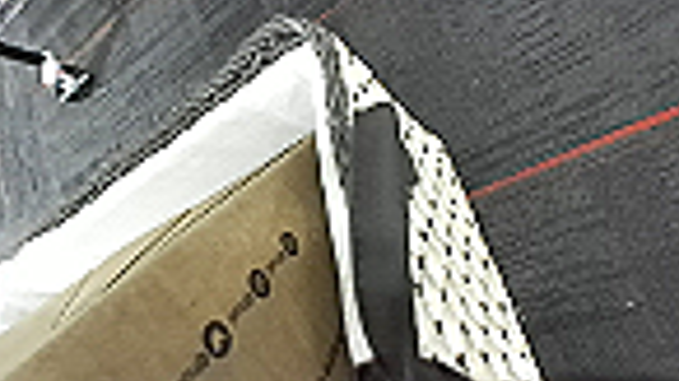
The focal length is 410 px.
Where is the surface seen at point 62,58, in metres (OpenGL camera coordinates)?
(-0.640, 0.307, -0.919)

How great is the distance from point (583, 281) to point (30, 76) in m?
1.227

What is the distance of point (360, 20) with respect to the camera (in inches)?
22.31

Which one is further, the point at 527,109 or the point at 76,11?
the point at 76,11

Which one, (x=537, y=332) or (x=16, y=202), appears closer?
(x=537, y=332)

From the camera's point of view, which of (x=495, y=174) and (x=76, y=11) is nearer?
(x=495, y=174)

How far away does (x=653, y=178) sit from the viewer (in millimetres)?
410

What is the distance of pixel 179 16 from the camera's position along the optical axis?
2.438ft

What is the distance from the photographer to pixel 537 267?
457 mm

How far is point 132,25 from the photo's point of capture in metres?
0.805

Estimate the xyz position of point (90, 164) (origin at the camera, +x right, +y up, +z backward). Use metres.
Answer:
(-0.534, 0.055, -0.859)

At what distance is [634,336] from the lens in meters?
0.414

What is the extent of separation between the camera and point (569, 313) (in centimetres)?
44.2

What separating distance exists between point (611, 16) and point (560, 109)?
10.6 cm

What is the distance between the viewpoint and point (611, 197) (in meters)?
0.427

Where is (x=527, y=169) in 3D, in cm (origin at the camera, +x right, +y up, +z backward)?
(21.4, 2.4, -46.5)

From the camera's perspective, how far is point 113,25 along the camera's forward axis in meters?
0.833

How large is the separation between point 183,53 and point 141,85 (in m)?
0.126

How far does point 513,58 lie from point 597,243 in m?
0.226

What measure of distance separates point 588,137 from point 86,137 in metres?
0.930

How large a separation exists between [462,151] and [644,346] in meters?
0.271
